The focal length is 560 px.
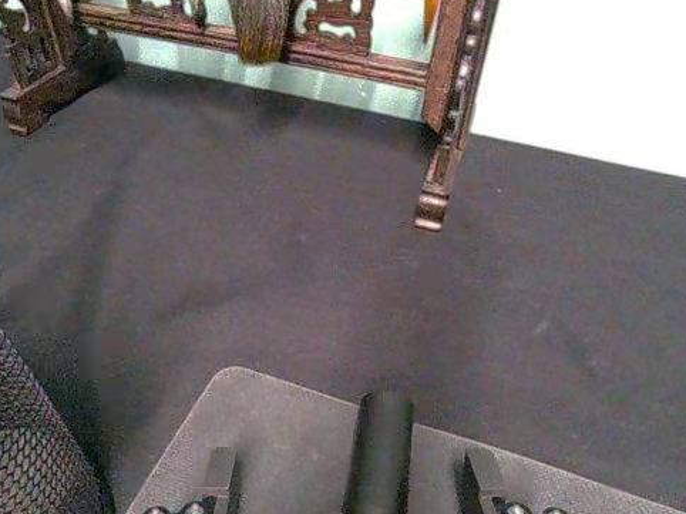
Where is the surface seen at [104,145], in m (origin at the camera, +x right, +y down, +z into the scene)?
(-0.142, -0.066, 0.331)

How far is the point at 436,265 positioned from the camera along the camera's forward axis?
0.266 meters

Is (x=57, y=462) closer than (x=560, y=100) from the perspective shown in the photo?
Yes

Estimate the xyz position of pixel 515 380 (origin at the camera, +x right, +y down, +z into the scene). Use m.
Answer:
(0.068, 0.049, 0.219)

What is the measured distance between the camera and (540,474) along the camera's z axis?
7.49 inches

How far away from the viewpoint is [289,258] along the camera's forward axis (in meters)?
0.265

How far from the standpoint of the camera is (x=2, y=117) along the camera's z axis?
0.351m

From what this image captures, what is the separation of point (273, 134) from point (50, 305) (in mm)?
167

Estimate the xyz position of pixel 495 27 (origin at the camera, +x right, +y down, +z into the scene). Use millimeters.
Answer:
(83, -124, 314)

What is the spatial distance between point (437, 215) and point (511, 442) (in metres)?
0.120

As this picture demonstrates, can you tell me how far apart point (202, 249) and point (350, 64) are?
0.122 m

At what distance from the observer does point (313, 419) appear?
0.665 feet

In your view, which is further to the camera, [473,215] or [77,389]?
[473,215]

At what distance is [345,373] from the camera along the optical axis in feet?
0.717

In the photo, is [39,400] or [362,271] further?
[362,271]

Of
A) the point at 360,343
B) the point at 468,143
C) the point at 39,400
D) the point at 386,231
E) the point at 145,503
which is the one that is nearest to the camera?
the point at 39,400

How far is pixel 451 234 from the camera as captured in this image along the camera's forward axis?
0.283m

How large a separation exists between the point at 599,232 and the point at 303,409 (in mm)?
180

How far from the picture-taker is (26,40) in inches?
12.73

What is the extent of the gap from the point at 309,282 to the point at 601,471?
137mm

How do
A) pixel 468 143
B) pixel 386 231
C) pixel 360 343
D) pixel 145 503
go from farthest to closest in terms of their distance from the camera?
pixel 468 143
pixel 386 231
pixel 360 343
pixel 145 503

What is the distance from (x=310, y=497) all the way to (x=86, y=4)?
0.304 metres

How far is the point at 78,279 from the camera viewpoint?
25.0 centimetres
